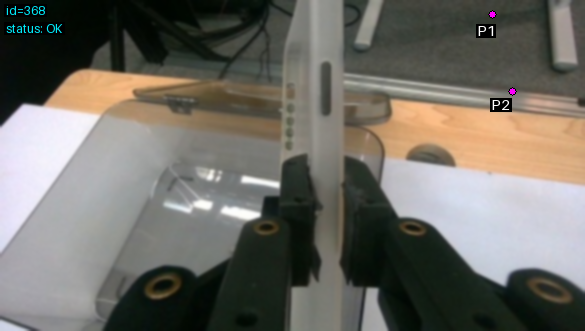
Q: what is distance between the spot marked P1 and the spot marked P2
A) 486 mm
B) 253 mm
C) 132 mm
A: A
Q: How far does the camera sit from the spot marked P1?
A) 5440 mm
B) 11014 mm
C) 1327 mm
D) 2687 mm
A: C
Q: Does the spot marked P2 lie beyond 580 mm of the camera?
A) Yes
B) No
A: A
